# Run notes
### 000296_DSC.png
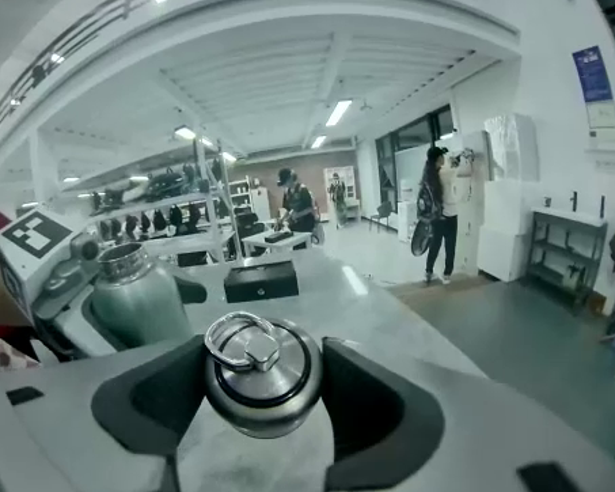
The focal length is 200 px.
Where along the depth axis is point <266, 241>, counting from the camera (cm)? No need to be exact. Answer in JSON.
{"estimate_cm": 249}

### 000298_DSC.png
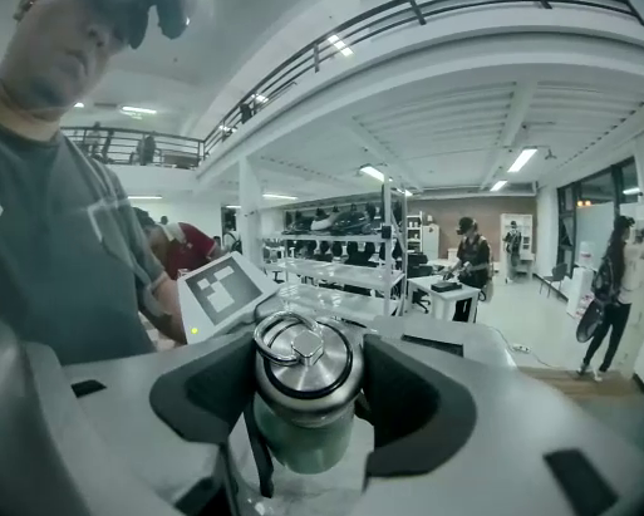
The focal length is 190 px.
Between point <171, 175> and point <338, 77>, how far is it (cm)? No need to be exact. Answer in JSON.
{"estimate_cm": 484}

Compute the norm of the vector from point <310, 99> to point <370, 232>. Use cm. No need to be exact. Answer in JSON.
{"estimate_cm": 157}

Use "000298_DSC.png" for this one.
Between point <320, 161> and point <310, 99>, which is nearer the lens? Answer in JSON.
{"estimate": "point <310, 99>"}

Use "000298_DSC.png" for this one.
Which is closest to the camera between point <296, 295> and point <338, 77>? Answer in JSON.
{"estimate": "point <338, 77>"}

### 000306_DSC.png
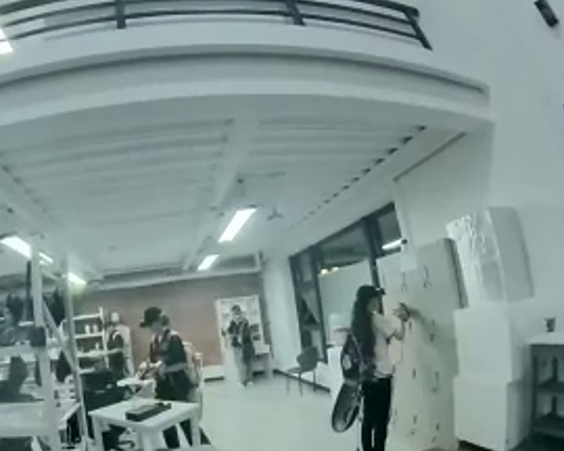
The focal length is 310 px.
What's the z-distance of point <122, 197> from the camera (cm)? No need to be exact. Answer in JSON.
{"estimate_cm": 318}

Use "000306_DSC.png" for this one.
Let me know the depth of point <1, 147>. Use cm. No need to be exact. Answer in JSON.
{"estimate_cm": 142}

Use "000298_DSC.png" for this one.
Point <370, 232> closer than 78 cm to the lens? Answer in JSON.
{"estimate": false}

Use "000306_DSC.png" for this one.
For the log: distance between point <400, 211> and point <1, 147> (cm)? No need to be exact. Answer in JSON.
{"estimate_cm": 380}

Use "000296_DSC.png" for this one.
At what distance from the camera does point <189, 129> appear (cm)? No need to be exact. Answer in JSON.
{"estimate_cm": 258}

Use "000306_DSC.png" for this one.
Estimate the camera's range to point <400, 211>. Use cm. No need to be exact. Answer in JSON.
{"estimate_cm": 380}

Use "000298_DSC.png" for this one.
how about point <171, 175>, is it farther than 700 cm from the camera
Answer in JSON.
{"estimate": false}

